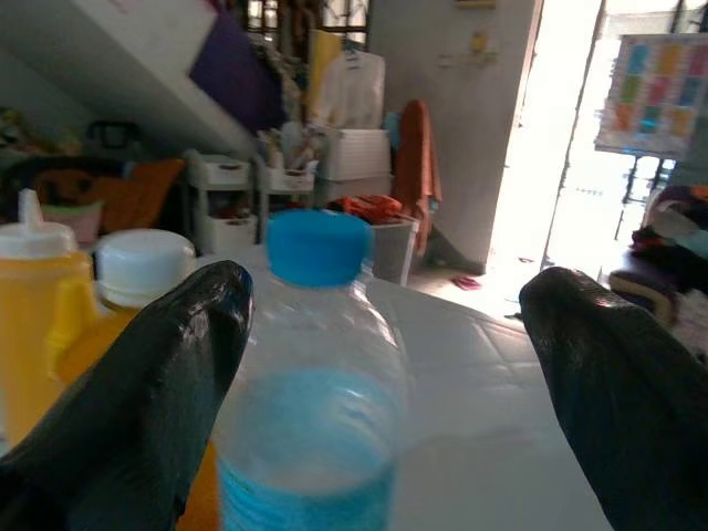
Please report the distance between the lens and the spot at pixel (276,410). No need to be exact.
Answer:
13 cm
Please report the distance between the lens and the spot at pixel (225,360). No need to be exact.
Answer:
8 cm
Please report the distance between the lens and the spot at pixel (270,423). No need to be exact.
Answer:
13 cm
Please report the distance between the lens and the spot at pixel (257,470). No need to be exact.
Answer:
13 cm
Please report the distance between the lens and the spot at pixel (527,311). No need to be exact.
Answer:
10 cm
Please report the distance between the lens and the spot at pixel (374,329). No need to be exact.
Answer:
14 cm
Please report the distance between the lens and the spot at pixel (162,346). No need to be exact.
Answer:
7 cm
